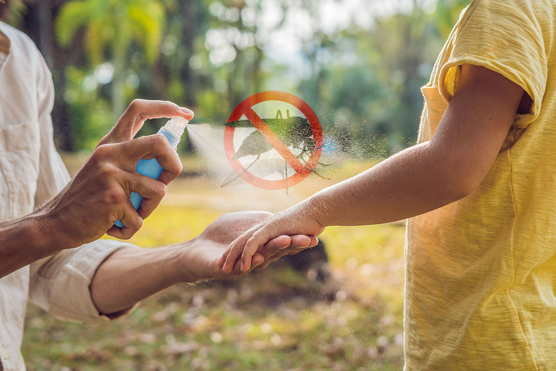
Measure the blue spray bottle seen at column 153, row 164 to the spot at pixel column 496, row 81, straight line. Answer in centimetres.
37.6 centimetres

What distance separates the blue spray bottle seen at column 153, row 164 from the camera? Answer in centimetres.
78.3 centimetres

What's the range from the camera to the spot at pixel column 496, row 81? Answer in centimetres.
72.8 centimetres

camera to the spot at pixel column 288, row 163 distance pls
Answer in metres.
0.920 metres

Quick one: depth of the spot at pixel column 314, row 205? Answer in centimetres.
81.2 centimetres

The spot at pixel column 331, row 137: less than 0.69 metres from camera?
no

